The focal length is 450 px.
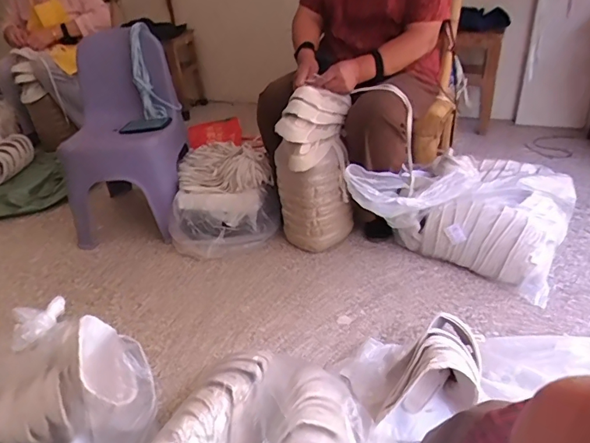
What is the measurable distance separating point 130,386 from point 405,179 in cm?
85.5

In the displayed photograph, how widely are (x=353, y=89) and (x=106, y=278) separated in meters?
0.85

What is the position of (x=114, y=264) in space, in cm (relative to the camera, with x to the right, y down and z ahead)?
(-53.2, 12.8, 134.0)

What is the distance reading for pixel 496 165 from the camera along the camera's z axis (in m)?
1.35

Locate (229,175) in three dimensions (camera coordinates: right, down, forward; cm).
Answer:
(-19.0, -13.3, 132.3)

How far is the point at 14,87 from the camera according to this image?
1.91 metres

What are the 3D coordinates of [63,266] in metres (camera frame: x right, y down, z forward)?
(-0.695, 0.134, 1.363)

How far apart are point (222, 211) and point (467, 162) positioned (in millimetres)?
707

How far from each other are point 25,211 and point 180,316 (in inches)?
34.20

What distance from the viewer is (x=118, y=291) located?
1.24 metres

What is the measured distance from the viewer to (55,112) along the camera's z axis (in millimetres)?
1959

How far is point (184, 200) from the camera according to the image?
51.87 inches

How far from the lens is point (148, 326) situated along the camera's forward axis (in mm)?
1117

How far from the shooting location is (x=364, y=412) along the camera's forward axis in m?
0.79

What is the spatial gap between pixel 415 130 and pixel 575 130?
3.402 ft

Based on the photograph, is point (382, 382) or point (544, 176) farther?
point (544, 176)

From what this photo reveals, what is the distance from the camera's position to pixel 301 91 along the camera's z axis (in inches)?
42.56

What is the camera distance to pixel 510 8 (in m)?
1.56

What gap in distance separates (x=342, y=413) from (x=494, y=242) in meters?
0.64

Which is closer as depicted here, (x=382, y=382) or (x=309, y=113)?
(x=382, y=382)

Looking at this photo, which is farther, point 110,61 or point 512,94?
point 512,94

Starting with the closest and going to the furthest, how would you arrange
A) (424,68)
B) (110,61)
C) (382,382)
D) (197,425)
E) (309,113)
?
(197,425) → (382,382) → (309,113) → (424,68) → (110,61)

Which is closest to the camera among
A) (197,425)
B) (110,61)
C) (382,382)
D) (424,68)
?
(197,425)
